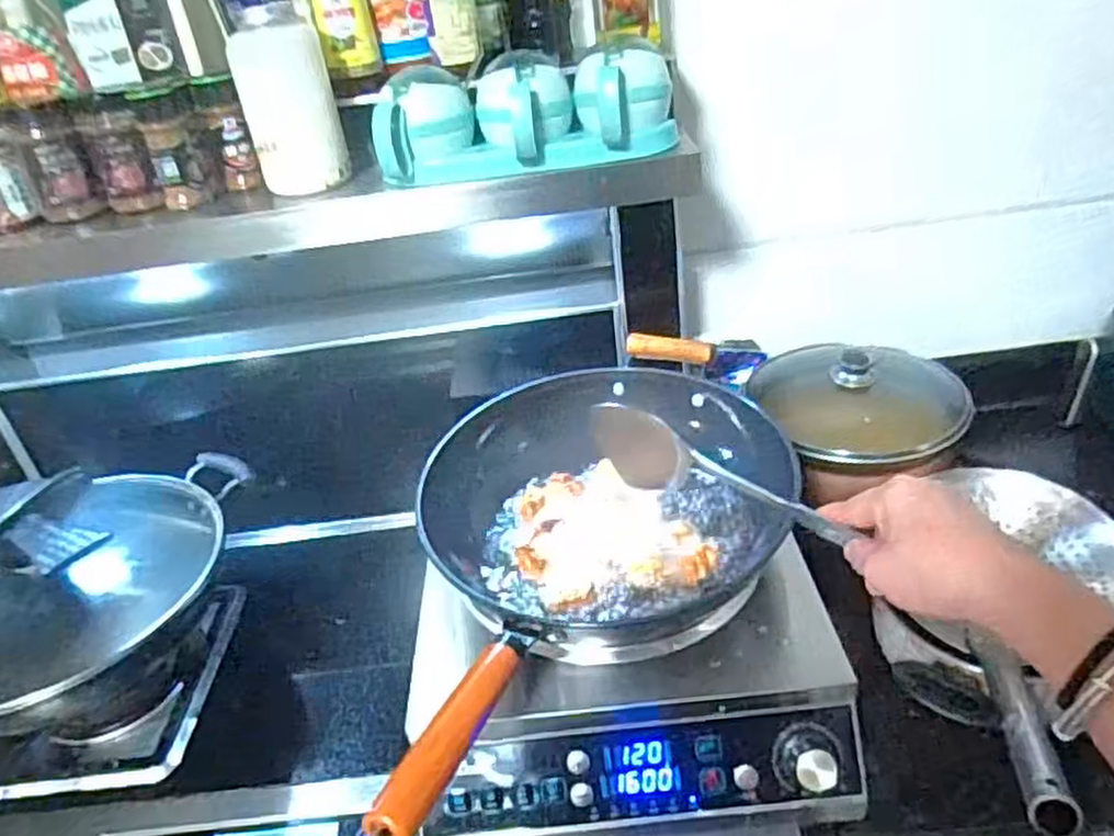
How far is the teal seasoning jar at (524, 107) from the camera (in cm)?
71.4
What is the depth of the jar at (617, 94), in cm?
70.4
